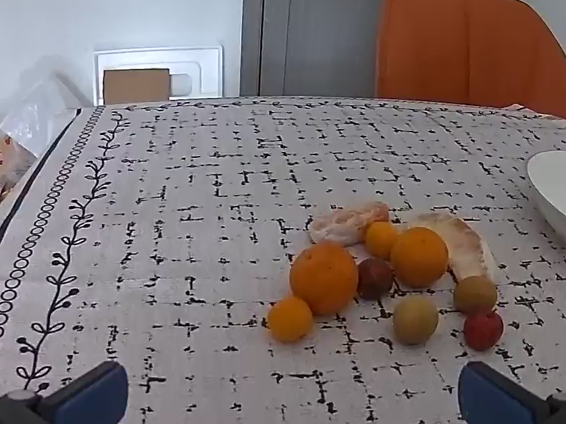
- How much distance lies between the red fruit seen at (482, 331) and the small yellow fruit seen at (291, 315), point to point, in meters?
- That's roughly 0.110 m.
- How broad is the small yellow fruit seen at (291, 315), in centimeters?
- Approximately 2.5 cm.
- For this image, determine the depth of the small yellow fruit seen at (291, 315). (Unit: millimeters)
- Somewhere near 269 mm.
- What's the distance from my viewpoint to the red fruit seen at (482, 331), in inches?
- Somewhere near 10.7 in.
